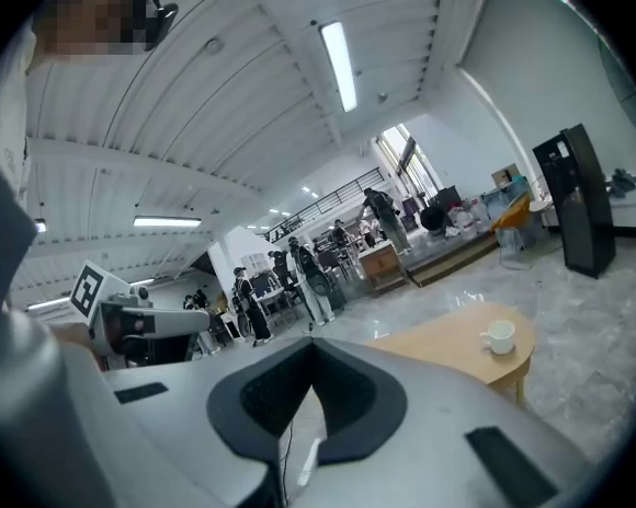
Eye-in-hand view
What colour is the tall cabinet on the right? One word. Black
What is the depth value of the table at pixel (453,336)? Use m. Just the number. 0.60
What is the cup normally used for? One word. Drinking
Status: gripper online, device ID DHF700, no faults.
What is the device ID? The device ID is DHF700.
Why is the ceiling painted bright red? It isn't red; the ceiling is white.
